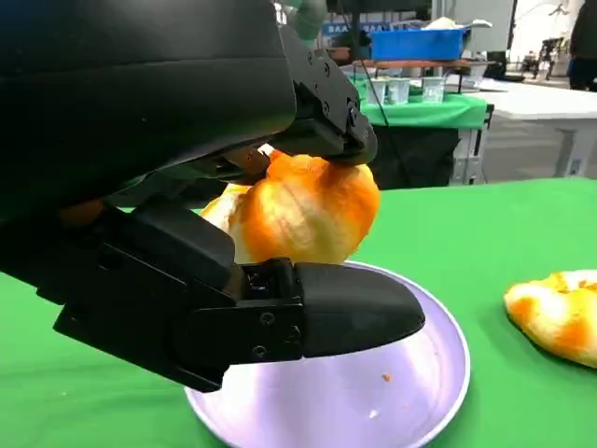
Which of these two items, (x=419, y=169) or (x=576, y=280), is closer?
(x=576, y=280)

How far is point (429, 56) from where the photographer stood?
945mm

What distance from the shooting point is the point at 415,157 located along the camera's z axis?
936 mm

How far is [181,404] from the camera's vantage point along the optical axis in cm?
24.2

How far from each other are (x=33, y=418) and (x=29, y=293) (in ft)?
0.575

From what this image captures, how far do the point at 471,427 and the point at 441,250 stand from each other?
22.4 centimetres

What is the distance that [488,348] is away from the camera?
27.8 centimetres

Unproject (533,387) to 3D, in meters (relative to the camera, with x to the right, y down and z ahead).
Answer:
(0.154, 0.109, 0.243)

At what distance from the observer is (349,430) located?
0.218 metres

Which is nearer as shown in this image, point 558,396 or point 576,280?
point 558,396

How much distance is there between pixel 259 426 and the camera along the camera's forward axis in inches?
8.70

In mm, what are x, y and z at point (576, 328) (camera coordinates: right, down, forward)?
(191, 72, 253)

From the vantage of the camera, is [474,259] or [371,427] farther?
[474,259]

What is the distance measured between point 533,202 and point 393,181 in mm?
439

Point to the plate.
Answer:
[438,374]

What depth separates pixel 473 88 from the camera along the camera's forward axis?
4.432ft

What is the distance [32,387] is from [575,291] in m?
0.403

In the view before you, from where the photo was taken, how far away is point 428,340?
0.908 feet
